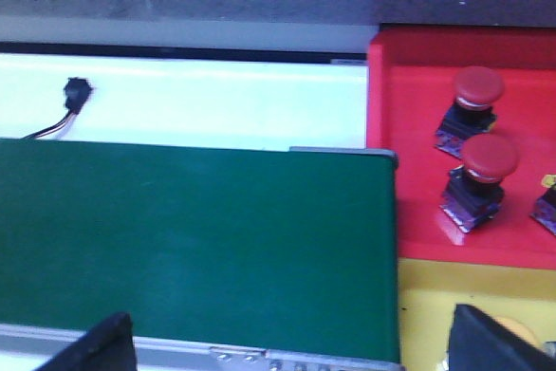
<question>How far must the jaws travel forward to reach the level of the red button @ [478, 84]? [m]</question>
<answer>0.273</answer>
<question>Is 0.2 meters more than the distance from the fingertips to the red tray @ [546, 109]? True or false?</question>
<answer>False</answer>
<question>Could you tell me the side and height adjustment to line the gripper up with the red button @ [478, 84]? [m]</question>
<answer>right: 0.139; up: 0.039</answer>
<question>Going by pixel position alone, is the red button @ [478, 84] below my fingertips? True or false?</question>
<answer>False</answer>
